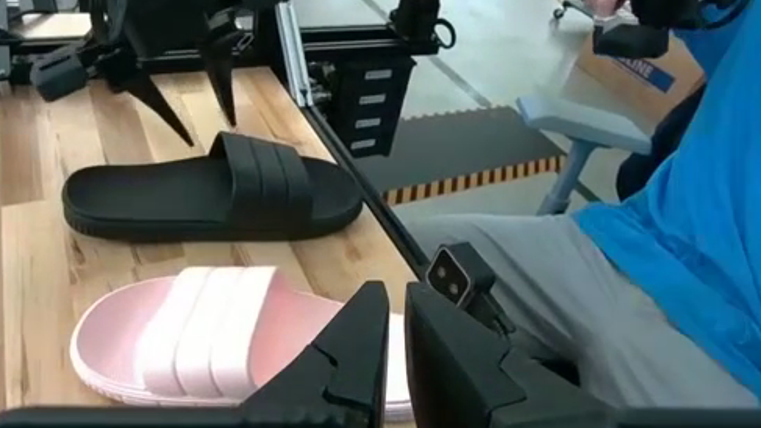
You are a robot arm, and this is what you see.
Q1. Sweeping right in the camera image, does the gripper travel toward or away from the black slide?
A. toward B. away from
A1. B.

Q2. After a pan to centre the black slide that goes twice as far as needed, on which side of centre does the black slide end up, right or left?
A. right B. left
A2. A.

